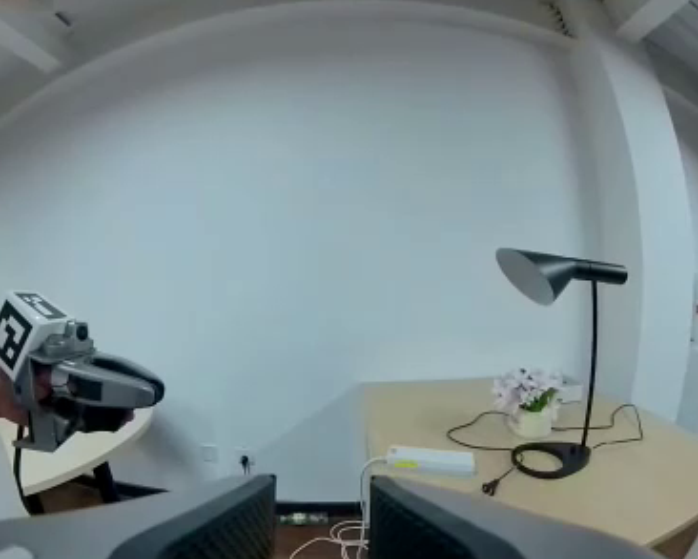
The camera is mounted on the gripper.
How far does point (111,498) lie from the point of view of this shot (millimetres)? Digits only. 736
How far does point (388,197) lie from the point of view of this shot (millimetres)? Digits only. 1228
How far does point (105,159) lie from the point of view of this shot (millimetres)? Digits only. 1173
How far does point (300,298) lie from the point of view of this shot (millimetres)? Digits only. 1190
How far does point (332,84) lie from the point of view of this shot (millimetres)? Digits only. 1242
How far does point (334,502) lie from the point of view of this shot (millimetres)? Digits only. 1160
